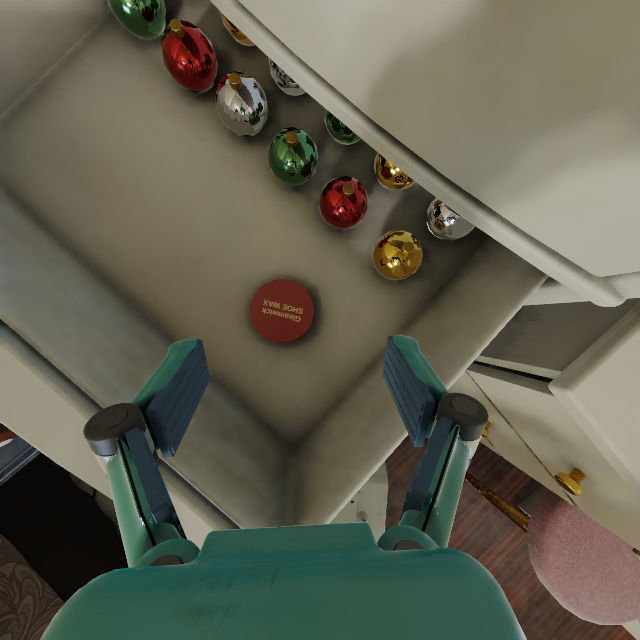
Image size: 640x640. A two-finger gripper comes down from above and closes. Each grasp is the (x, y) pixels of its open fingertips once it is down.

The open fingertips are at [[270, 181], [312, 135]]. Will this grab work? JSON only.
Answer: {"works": true}

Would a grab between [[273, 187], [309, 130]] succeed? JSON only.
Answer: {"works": true}

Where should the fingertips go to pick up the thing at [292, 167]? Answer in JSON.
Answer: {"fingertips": [[261, 142], [323, 173]]}

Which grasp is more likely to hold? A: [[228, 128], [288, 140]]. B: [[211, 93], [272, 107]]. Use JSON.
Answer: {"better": "B", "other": "slips"}

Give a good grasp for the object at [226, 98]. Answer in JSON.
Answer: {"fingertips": [[207, 114], [276, 98]]}

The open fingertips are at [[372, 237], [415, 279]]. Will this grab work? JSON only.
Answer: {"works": true}

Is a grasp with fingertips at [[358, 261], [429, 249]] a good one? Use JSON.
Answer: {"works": true}

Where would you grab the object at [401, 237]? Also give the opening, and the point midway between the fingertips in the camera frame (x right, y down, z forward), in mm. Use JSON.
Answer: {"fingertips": [[375, 228], [414, 284]], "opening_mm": 74, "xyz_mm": [82, -69, 305]}

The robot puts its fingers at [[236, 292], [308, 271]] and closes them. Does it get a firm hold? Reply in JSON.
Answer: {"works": false, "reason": "slips"}

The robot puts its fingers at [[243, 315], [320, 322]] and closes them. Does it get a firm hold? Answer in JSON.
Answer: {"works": true}

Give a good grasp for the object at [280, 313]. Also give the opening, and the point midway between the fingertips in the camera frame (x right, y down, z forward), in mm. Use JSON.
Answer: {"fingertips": [[266, 346], [299, 276]], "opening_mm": 90, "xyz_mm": [-43, -10, 323]}

